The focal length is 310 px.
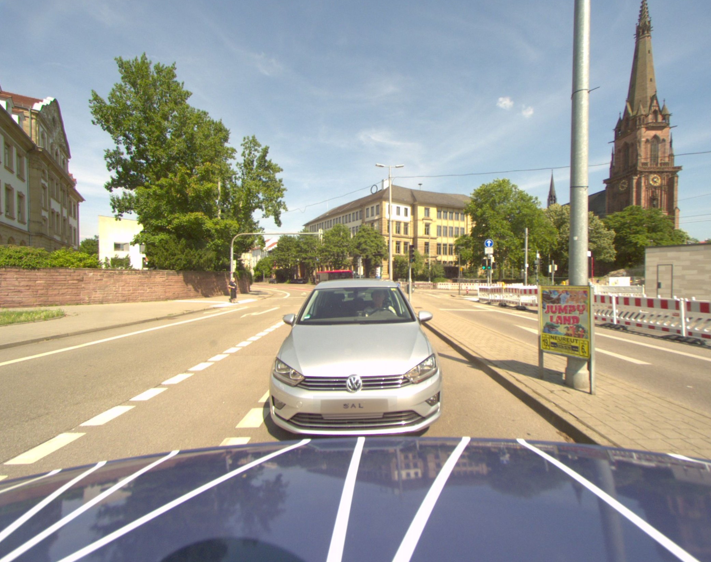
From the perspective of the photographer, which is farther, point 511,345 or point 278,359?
point 511,345

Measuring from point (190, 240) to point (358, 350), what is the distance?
2538 cm

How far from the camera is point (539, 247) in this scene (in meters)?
57.2

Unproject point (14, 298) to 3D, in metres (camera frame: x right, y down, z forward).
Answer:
(-18.04, 0.91, 16.85)

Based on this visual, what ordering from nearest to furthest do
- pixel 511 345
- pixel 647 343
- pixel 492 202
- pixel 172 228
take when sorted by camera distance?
pixel 511 345, pixel 647 343, pixel 172 228, pixel 492 202

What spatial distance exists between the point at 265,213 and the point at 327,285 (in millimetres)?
27768

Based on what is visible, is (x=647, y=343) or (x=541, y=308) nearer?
(x=541, y=308)

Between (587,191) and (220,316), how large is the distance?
50.2ft

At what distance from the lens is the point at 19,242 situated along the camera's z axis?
3046 centimetres

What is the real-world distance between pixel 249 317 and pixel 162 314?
463cm

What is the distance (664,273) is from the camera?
12135 mm

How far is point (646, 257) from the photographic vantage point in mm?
12468

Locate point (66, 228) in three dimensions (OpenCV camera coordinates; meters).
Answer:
(-40.54, -7.29, 44.51)

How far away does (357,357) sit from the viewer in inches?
120

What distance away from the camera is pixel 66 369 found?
6.45m

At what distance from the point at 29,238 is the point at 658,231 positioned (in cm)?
10897

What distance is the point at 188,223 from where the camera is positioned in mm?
23336

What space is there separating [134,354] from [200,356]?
1.85 metres

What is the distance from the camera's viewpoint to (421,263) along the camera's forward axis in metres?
65.2

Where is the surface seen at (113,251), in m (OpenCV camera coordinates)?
(-53.01, -6.44, 69.35)

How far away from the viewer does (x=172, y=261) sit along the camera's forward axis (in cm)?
2391

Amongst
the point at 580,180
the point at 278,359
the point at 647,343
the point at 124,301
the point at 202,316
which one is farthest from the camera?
the point at 124,301

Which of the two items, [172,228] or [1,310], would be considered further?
[172,228]
